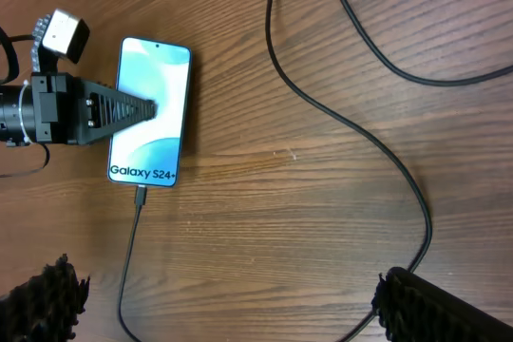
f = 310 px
Project the fingertip-to-phone near (x=155, y=65) vector onto the approach axis: how long is it? Tell me briefly.
Something like 283 millimetres.
Side offset from my fingertips to the phone near (x=155, y=65)? Tell me briefly.
Close to 92 millimetres left.
Seen from my wrist camera, is the phone near (x=155, y=65) above or below my line, and how far? Tell me briefly.
Moving 35 millimetres up aligns it.
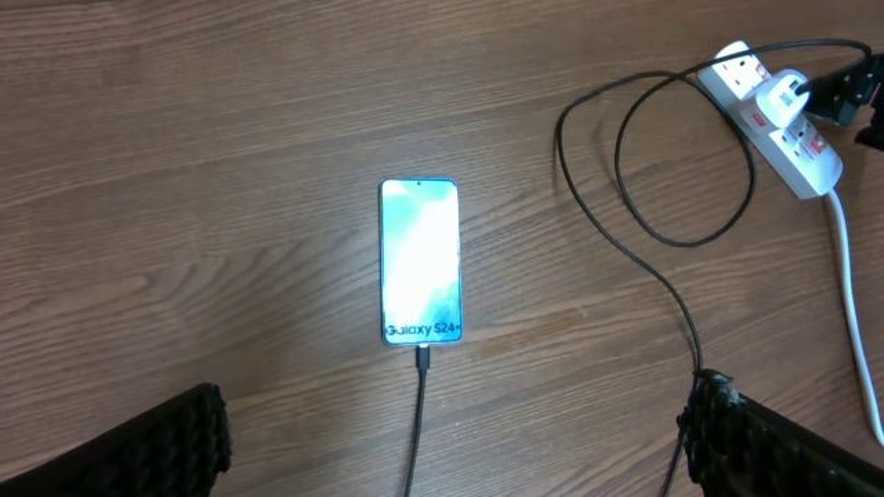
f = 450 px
Project the fingertip-to-phone near (x=421, y=305) vector onto the approach axis: how long is it? Tell me briefly.
Something like 287 millimetres.
Side offset from my fingertips to the phone near (x=421, y=305)? Tell me briefly.
Close to 20 millimetres left.
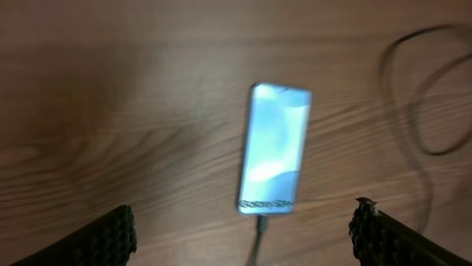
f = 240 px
Project the fingertip-to-phone near (x=281, y=103) vector onto the approach axis: how long is it? Tell me briefly.
Something like 199 millimetres.
Side offset from my fingertips to the phone near (x=281, y=103)? Tell me briefly.
Close to 53 millimetres right.
